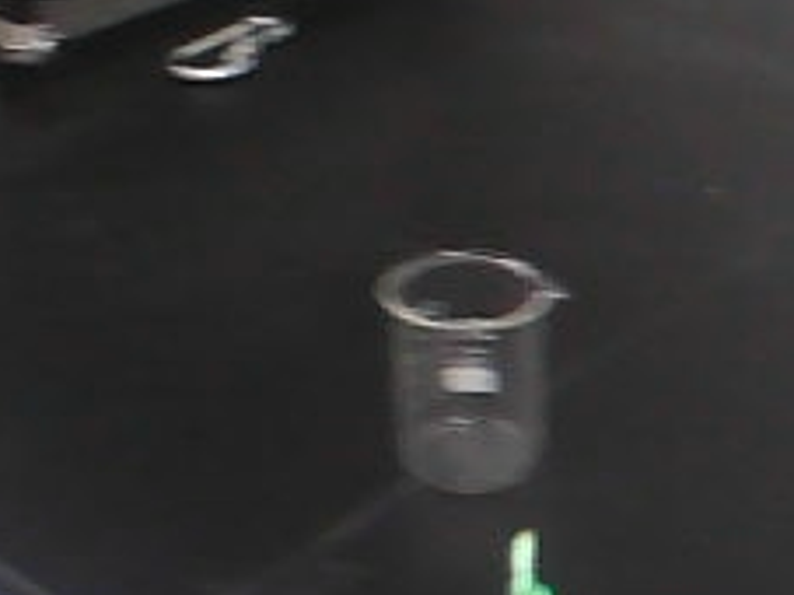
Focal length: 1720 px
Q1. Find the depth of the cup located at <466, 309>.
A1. It's about 631 mm away.

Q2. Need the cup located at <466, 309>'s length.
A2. Roughly 87 mm at its longest.

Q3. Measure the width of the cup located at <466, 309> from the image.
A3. I'd put it at 54 mm.

